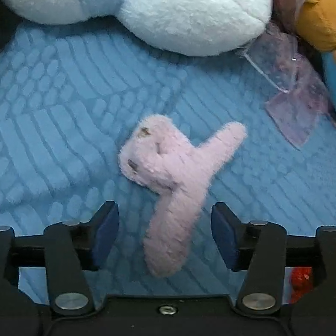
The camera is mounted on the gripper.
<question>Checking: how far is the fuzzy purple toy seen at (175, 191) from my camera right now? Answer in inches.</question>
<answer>5.8 inches.</answer>
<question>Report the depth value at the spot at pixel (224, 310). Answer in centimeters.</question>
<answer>5.7 centimeters.</answer>
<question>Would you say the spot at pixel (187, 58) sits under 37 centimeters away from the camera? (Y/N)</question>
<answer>Y.</answer>
